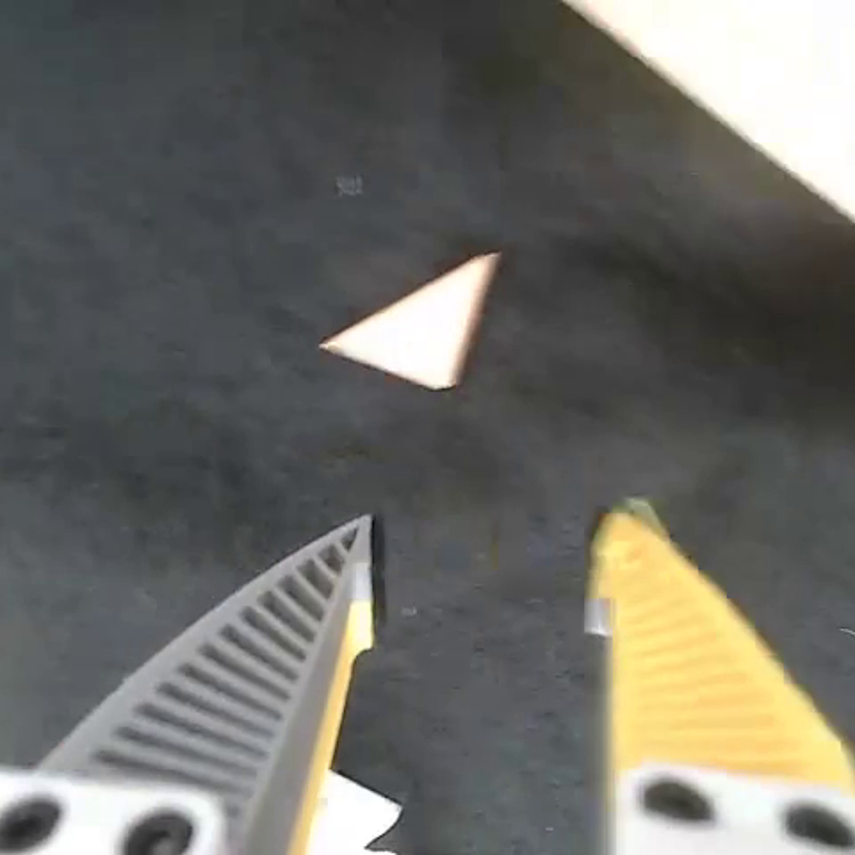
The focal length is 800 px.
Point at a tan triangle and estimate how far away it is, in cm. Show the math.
Location: (415, 328)
Endpoints: (407, 296), (455, 381)
Size in pixels = √((455 - 407)² + (381 - 296)²) = 98 px
Real size ≈ 2.8 cm
Depth = focal length × real size / size in pixels = 800 × 2.8 / 98 = 22.9 cm
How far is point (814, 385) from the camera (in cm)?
20.7
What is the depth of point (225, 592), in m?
0.278
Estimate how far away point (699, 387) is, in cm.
21.4
